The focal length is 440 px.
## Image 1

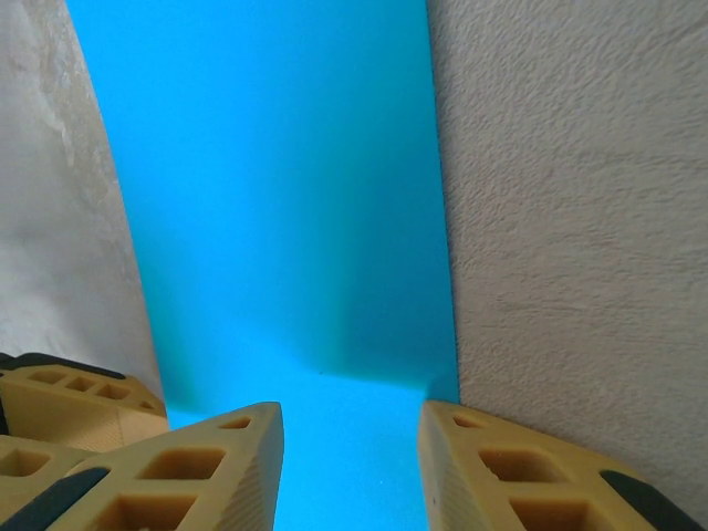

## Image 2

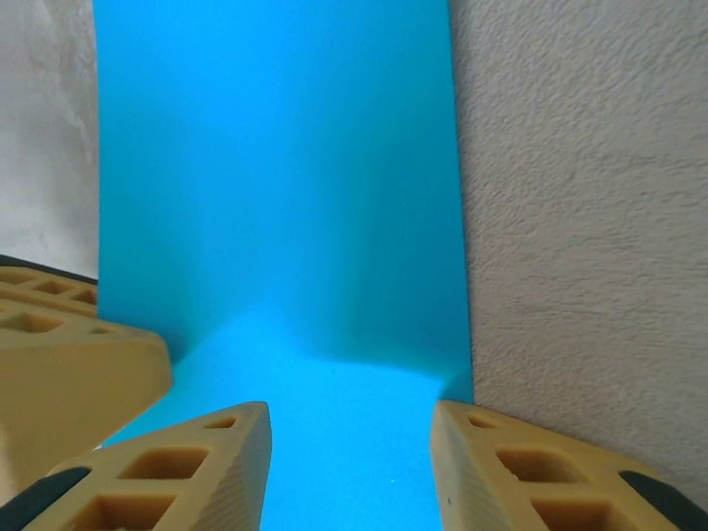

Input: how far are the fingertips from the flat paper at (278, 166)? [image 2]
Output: It measures 0.06 meters.
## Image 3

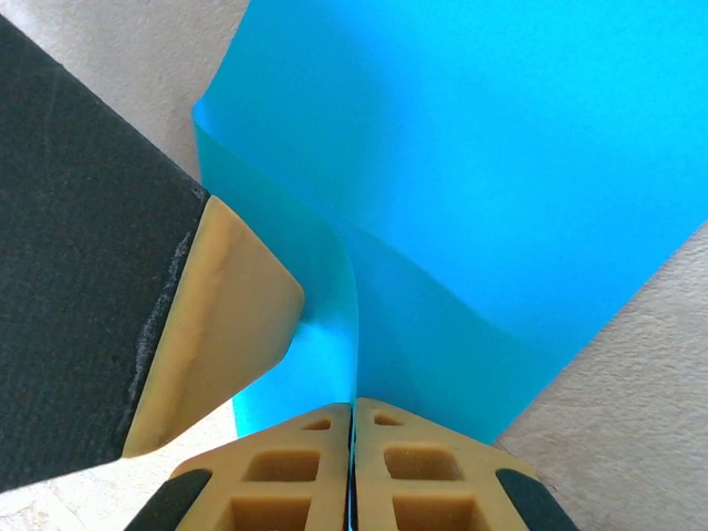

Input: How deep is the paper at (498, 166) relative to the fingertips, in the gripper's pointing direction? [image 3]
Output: That'd be 0.01 meters.
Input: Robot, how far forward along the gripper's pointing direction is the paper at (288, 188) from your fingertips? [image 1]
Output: About 0.02 meters along the axis.
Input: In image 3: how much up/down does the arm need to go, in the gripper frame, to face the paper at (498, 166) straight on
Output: 0.05 meters up in the tool frame.
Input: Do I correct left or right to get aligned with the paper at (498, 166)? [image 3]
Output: It's right for the paper at (498, 166).
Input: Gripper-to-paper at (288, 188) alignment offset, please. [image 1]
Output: Just 0.01 meters to the left and 0.04 meters up.
